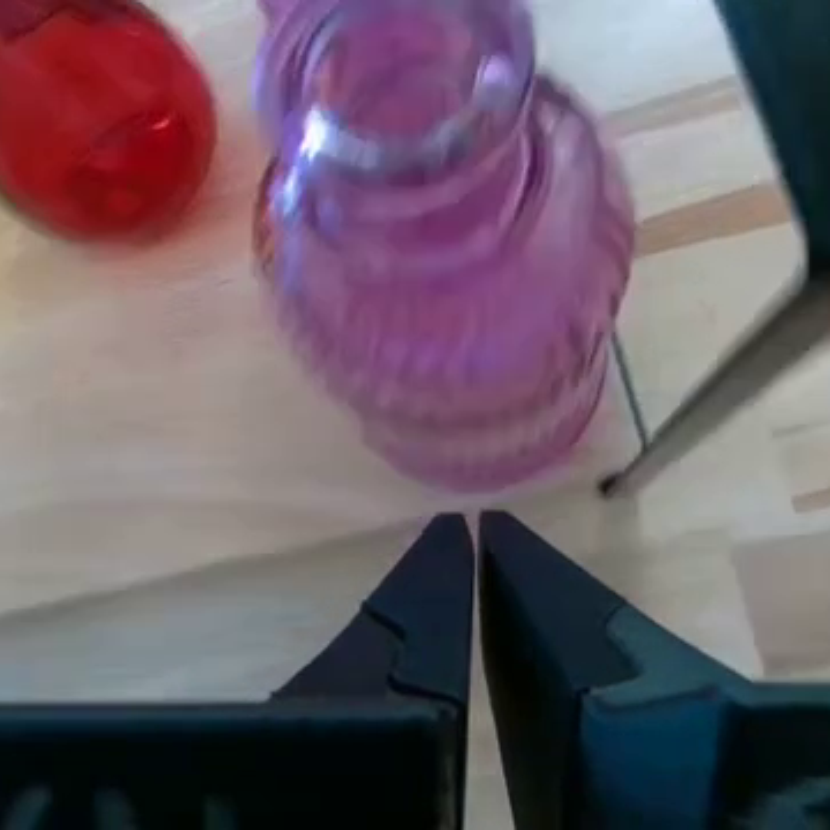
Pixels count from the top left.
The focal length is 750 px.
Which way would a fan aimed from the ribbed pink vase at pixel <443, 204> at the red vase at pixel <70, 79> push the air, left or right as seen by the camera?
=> left
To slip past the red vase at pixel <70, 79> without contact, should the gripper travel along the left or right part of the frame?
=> right
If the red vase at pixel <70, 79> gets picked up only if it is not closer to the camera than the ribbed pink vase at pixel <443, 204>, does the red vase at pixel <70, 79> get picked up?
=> yes
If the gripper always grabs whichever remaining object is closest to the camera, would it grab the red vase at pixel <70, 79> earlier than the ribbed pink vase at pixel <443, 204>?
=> no
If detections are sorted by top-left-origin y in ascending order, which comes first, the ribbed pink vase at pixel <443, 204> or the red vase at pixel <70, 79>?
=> the red vase
